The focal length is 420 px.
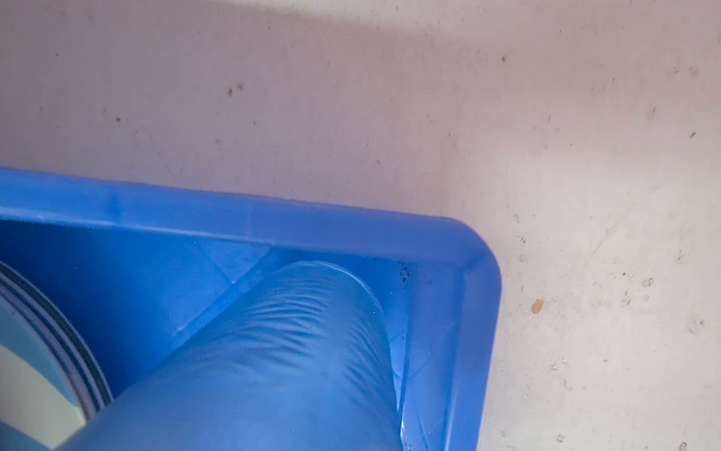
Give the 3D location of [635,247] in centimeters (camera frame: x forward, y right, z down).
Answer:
(21.0, 15.0, 1.1)

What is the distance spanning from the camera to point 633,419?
0.22 m

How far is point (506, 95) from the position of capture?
0.21 m

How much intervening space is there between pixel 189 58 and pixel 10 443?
0.17m

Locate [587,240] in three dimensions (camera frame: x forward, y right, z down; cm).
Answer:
(21.1, 12.2, 0.8)

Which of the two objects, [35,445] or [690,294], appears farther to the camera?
[690,294]

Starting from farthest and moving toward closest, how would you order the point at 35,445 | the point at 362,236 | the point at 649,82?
the point at 649,82, the point at 35,445, the point at 362,236

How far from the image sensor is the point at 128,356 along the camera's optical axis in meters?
0.22

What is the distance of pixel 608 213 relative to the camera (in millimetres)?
209

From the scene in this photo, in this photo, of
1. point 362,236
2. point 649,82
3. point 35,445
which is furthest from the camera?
point 649,82

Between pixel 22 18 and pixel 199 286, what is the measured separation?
0.437 ft

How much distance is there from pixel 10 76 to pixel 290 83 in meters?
0.12

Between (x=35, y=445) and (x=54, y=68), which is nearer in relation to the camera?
(x=35, y=445)

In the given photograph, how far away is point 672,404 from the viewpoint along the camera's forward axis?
8.48 inches

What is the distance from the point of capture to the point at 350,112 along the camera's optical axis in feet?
0.69

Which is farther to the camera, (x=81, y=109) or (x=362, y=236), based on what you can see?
(x=81, y=109)

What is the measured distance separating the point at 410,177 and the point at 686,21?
0.16m

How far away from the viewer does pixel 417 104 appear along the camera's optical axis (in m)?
0.21

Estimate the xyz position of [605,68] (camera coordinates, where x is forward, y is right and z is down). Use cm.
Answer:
(20.5, 12.4, -7.3)

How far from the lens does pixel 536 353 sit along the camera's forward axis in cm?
21.7

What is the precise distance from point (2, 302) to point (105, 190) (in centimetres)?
9.4

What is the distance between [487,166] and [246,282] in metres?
0.13

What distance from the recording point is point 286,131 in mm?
213
